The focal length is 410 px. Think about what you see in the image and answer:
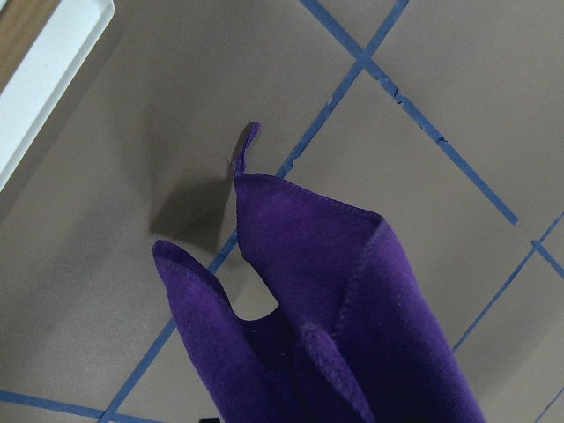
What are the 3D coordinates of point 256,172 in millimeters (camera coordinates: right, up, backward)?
(-23, 36, -351)

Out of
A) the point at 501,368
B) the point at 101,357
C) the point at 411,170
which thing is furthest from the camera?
the point at 501,368

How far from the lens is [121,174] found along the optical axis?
1.010 feet

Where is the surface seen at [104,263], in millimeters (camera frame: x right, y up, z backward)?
(-143, -39, -329)

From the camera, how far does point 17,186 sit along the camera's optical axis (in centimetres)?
28.3

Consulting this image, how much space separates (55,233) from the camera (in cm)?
30.5

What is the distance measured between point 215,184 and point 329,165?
0.108 meters

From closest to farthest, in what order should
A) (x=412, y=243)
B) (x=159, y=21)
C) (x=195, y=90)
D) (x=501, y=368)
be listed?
(x=159, y=21), (x=195, y=90), (x=412, y=243), (x=501, y=368)

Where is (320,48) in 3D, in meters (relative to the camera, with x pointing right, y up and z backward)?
(0.031, 0.134, -0.332)

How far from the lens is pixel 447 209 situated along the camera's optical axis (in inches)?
18.35

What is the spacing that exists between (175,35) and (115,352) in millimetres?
271

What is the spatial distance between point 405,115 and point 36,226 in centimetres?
32.8

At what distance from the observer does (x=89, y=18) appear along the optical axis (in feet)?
0.849

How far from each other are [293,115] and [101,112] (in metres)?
0.148

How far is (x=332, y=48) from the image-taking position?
33.5 cm

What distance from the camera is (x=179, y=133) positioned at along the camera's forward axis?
12.34 inches

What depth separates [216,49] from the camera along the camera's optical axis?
30.0cm

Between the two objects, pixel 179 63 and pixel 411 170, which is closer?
pixel 179 63

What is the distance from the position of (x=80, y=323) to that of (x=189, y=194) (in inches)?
5.59

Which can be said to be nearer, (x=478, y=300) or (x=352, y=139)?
(x=352, y=139)

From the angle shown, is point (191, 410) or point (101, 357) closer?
point (101, 357)

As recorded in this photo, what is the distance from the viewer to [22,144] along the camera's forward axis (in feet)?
0.895

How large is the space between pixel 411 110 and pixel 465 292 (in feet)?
0.913
